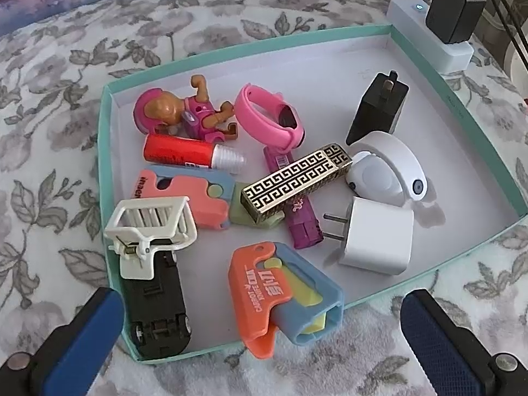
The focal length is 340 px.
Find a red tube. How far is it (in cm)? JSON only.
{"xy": [180, 152], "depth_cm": 23.1}
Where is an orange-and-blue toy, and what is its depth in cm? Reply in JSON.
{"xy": [283, 296], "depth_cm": 16.1}
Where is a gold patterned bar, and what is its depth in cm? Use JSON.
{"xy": [297, 182], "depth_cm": 21.1}
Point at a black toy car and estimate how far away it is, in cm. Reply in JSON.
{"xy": [155, 307], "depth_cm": 18.1}
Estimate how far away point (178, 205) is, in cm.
19.6
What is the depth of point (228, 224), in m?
0.22
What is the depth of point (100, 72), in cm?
32.0
